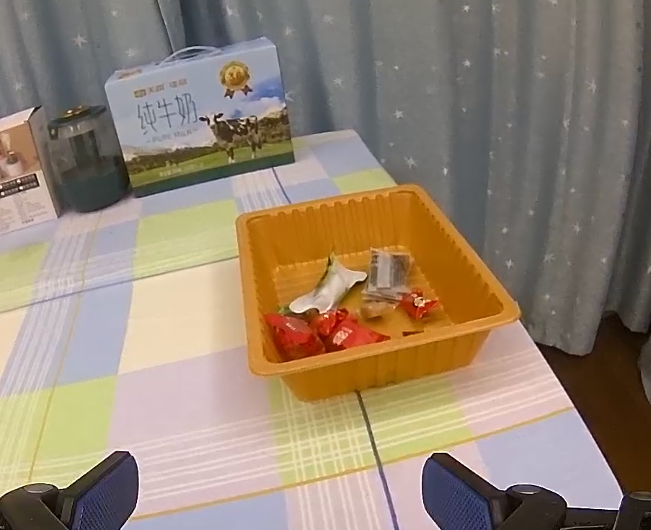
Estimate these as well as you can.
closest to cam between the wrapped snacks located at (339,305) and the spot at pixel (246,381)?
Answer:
The spot at pixel (246,381).
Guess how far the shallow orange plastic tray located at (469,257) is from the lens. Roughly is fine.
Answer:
19 in.
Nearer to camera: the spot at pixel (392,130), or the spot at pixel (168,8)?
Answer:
The spot at pixel (168,8).
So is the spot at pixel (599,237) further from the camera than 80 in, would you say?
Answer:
No.
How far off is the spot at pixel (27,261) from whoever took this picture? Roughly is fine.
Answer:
29 in.
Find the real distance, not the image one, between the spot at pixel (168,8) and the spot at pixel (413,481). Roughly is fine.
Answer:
35 in.
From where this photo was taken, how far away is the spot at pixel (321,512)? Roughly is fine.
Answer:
14 in.
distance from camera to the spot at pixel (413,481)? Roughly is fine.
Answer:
14 in.
